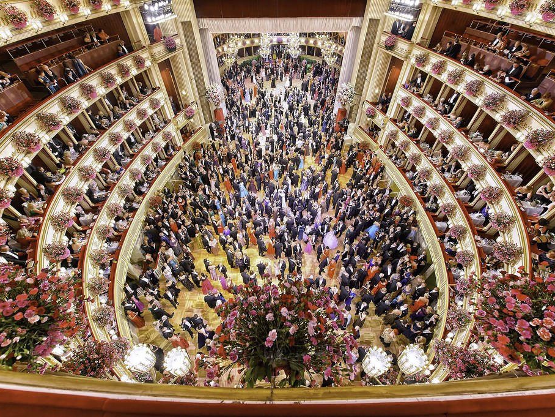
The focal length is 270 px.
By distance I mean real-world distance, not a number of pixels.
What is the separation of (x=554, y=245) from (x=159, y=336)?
468 inches

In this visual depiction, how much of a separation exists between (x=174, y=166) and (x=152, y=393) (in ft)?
45.9

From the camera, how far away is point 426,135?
12.4 m

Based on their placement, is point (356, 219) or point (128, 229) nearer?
point (128, 229)

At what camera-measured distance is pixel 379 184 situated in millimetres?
14834

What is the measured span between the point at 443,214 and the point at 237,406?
1079 centimetres

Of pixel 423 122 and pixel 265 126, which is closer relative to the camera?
pixel 423 122

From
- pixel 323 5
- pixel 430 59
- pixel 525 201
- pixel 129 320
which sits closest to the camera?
pixel 525 201

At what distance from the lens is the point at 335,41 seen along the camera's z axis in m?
27.2

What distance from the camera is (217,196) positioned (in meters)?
13.2

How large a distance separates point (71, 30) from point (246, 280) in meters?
11.7

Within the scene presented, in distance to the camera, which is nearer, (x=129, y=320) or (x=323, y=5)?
(x=129, y=320)

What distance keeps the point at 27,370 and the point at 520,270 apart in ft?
22.1

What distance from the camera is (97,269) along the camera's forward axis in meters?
8.24

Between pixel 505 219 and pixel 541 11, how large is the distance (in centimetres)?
533

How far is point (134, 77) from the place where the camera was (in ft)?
41.8

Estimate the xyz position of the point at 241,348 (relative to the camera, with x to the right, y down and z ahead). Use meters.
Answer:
(-0.46, 1.79, 3.41)

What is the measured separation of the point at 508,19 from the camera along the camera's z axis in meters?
7.92

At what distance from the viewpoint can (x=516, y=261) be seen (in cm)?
682

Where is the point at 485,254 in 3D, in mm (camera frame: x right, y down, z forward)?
(6332, 1397, 8092)

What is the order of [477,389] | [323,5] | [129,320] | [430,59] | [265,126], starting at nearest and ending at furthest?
1. [477,389]
2. [129,320]
3. [430,59]
4. [323,5]
5. [265,126]

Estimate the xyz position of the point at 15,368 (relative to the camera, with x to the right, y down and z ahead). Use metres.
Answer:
(-3.21, 1.97, 3.26)

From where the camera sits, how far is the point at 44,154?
8213 millimetres
